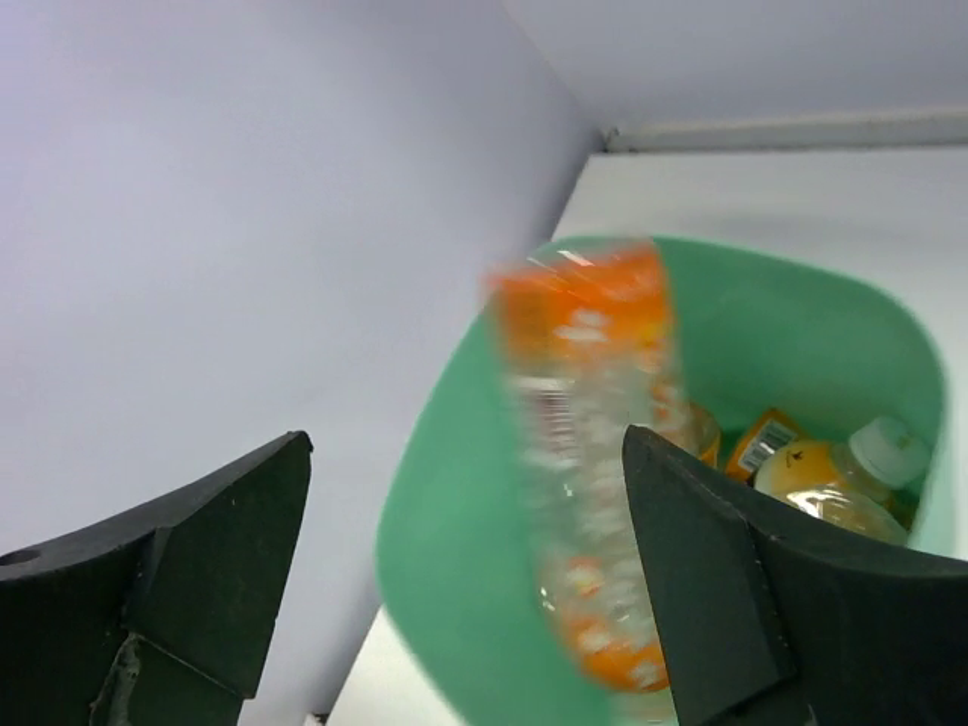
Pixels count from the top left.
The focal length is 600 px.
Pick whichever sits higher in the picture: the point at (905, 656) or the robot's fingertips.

In the picture, the robot's fingertips appear higher than the point at (905, 656).

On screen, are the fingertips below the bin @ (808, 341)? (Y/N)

Y.

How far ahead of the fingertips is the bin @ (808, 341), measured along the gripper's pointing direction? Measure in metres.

Along where the gripper points, the separation between its tips and the bin @ (808, 341) is 0.096 metres.

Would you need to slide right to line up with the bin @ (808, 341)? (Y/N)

Y

